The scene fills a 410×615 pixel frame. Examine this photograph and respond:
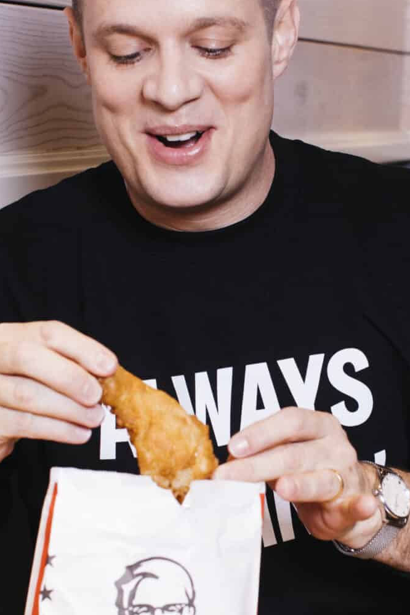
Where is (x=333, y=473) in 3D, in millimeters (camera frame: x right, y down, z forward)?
(89, 114, 903)

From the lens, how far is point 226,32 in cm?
119

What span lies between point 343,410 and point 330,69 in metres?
1.34

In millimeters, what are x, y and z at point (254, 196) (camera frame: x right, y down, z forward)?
(50, -112, 1335)

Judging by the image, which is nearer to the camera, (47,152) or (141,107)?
(141,107)

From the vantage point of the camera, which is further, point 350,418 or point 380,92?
point 380,92

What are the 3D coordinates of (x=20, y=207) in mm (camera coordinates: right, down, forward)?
(-184, -100, 1320)

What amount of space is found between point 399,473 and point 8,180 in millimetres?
600

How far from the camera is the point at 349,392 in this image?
49.0 inches

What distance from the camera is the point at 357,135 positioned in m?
2.64

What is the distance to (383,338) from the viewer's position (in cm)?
128

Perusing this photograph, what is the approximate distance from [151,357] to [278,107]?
1.05 meters

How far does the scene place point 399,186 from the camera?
1.41 metres

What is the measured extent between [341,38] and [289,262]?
1327 mm

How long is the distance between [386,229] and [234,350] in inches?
9.2

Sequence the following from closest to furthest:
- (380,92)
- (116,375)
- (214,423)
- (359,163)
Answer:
(116,375) < (214,423) < (359,163) < (380,92)

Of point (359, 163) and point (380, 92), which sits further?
point (380, 92)

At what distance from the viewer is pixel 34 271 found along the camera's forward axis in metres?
1.27

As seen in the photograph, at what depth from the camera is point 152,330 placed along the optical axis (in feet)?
4.05

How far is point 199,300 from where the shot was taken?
4.09 feet

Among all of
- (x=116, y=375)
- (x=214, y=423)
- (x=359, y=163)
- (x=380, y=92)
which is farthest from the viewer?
(x=380, y=92)

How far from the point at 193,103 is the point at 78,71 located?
458 millimetres

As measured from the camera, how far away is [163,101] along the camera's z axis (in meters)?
1.17
